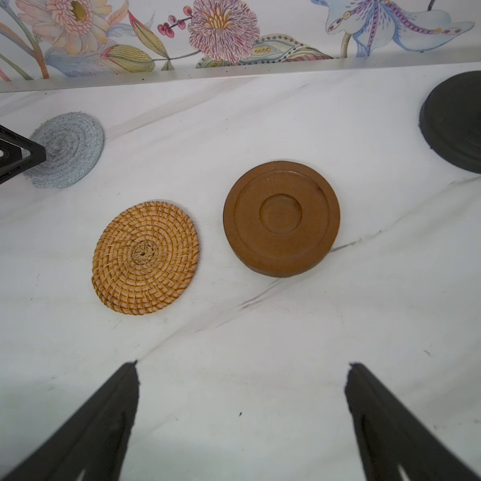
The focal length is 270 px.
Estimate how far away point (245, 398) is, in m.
0.21
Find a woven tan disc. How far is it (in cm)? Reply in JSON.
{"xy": [147, 249], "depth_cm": 26.4}
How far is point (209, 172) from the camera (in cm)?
29.5
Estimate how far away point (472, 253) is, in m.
0.23
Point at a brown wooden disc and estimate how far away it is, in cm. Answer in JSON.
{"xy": [281, 207], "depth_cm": 26.2}
